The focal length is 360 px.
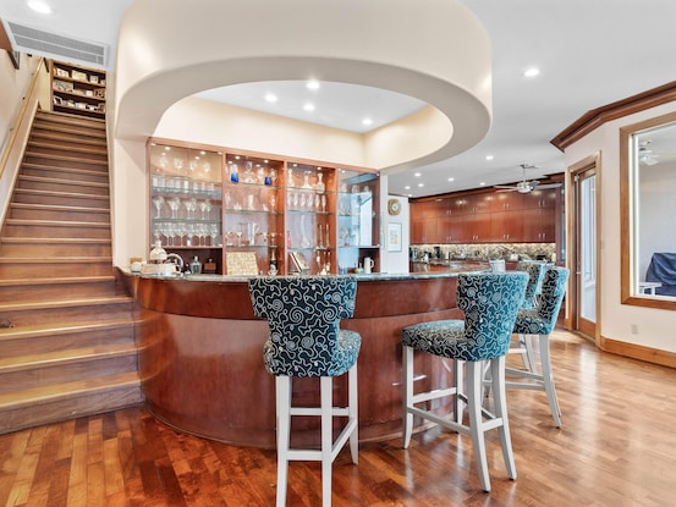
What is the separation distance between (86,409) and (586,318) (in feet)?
19.4

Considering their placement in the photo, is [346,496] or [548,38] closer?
[346,496]

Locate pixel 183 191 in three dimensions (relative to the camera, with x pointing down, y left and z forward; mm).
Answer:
(-664, 1641, 3867)

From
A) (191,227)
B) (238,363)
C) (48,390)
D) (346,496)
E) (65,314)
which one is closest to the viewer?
(346,496)

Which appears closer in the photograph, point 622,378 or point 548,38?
point 548,38

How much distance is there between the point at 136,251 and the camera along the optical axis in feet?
11.6

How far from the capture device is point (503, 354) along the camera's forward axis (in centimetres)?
192

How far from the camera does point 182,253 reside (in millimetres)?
3928

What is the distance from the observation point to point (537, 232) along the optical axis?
8.45 metres

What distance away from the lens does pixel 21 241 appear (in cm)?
361

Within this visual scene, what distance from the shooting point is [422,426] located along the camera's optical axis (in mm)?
2417

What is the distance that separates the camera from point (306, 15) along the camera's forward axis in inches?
78.2

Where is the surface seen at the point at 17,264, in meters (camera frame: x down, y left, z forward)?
(0.10, 3.02, 3.43)

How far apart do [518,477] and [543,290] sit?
122 centimetres

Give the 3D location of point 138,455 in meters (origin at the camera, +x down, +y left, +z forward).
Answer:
(1.17, 1.16, 2.13)

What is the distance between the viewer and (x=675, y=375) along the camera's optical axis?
3452mm

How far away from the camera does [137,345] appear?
314cm

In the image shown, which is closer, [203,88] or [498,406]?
[498,406]

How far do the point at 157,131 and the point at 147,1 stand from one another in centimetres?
164

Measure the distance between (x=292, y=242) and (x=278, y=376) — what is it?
3.05 m

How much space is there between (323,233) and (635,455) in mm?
3639

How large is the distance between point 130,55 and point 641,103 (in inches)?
192

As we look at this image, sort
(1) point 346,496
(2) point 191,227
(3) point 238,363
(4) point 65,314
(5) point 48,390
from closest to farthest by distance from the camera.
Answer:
1. (1) point 346,496
2. (3) point 238,363
3. (5) point 48,390
4. (4) point 65,314
5. (2) point 191,227
